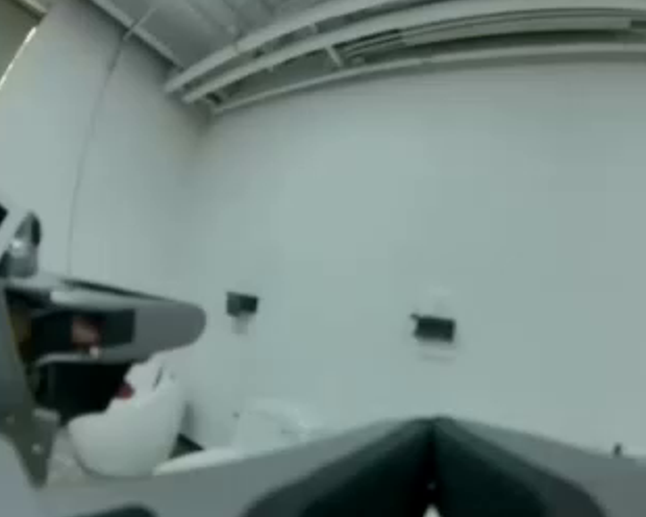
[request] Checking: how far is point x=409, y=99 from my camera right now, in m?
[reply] 1.637
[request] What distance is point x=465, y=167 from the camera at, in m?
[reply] 1.327
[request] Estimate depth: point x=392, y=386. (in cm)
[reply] 128.7
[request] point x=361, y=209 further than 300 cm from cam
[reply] No
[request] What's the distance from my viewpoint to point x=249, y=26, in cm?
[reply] 216.0
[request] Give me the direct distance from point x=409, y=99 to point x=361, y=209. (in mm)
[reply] 714
